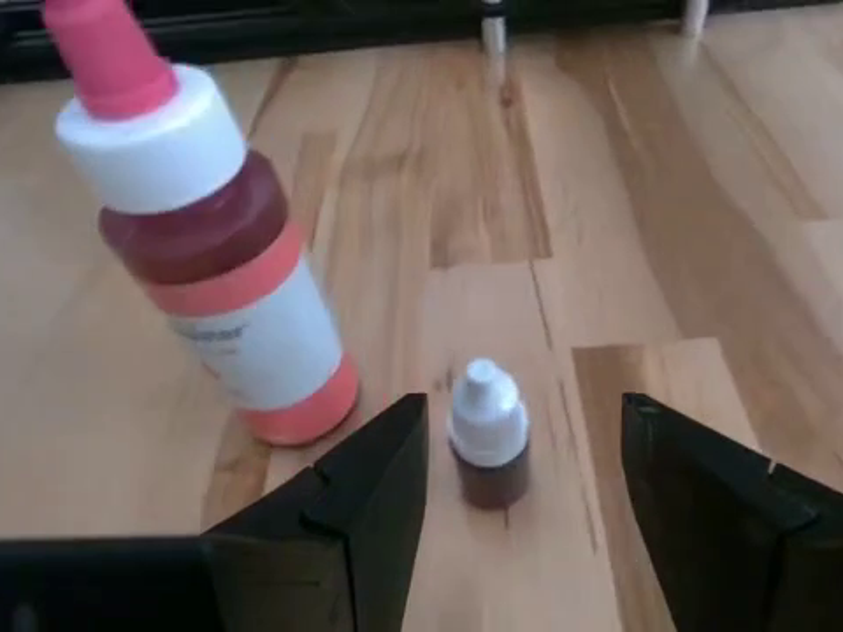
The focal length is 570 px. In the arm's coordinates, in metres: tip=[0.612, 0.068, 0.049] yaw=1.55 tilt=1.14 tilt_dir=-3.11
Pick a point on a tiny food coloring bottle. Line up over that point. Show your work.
Tiny food coloring bottle: pixel (489, 439)
Where the gripper would land: (534, 452)
Error right in the picture ≈ -0.009 m
Error up in the picture ≈ 0.000 m
Picture right, in the arm's axes = (cos(yaw), sin(yaw)) = (cos(1.55), sin(1.55)) = (0.021, 1.000)
Picture up, in the arm's axes = (-sin(yaw), cos(yaw)) = (-1.000, 0.021)
Move = error right · picture right + error up · picture up = -0.009 · (0.021, 1.000) + 0.000 · (-1.000, 0.021) = (0.000, -0.009) m
Target = tip + move = (0.612, 0.068) + (0.000, -0.009) = (0.612, 0.059) m
Distance to move = √(0.000² + (-0.009)²) = 0.009 m
Already lined up (within 0.02 m)? 0.009 < 0.02, so yes
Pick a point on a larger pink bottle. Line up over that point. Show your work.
Larger pink bottle: pixel (204, 264)
Where the gripper would land: (534, 452)
Error right in the picture ≈ -0.057 m
Error up in the picture ≈ 0.017 m
Picture right, in the arm's axes = (cos(yaw), sin(yaw)) = (cos(1.55), sin(1.55)) = (0.021, 1.000)
Picture up, in the arm's axes = (-sin(yaw), cos(yaw)) = (-1.000, 0.021)
Move = error right · picture right + error up · picture up = -0.057 · (0.021, 1.000) + 0.017 · (-1.000, 0.021) = (-0.018, -0.057) m
Target = tip + move = (0.612, 0.068) + (-0.018, -0.057) = (0.594, 0.011) m
Distance to move = √((-0.018)² + (-0.057)²) = 0.060 m
Already lined up (within 0.02 m)? 0.060 ≥ 0.02, so no
